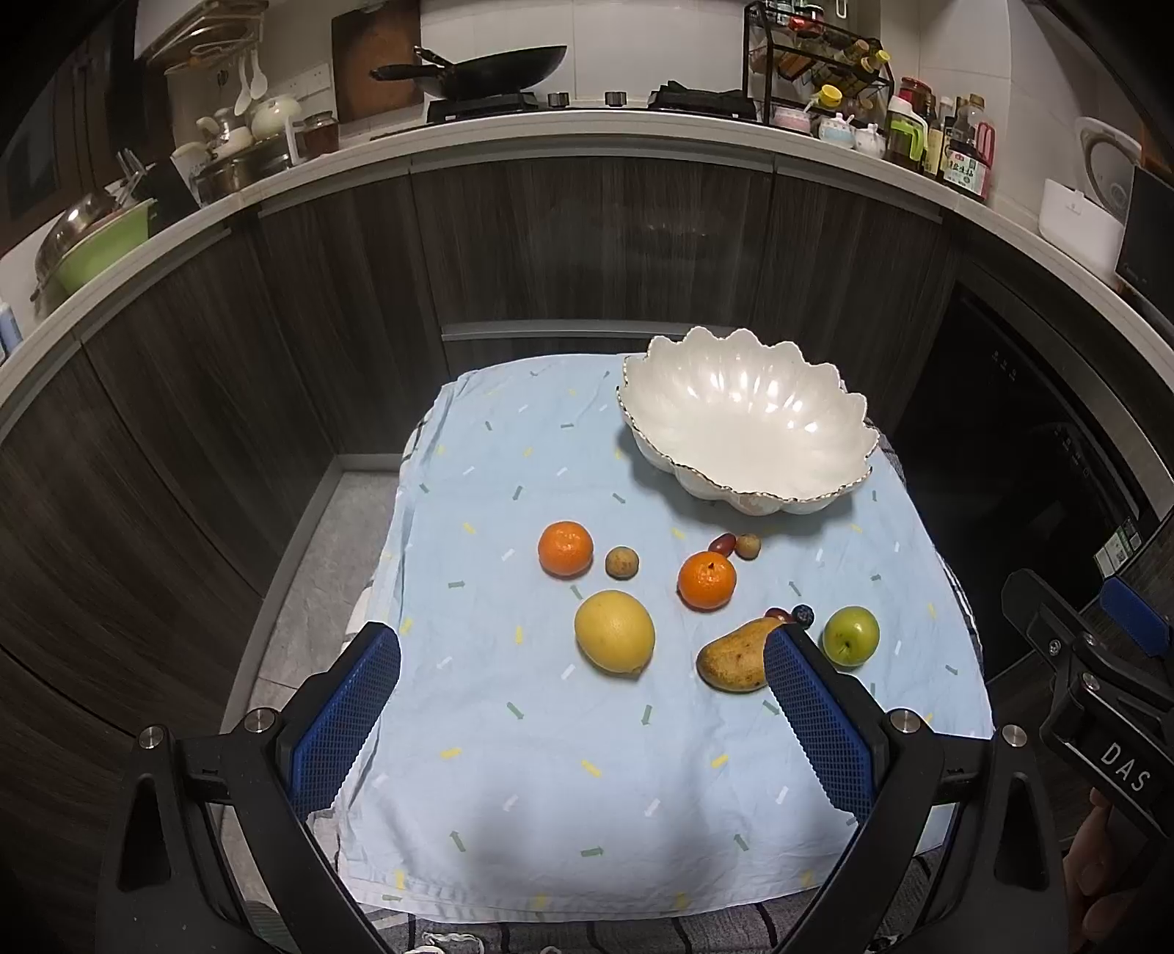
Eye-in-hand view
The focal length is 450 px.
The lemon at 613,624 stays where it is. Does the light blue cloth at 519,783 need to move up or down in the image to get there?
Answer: up
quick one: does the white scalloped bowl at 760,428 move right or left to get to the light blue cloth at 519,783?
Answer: left
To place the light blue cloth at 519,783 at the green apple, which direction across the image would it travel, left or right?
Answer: right
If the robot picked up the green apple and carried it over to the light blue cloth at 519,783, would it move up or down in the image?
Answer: down
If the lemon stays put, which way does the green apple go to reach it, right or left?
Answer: left
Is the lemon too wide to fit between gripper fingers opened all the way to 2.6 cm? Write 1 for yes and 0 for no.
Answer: 1
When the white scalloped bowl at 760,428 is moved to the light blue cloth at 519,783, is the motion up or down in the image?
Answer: down
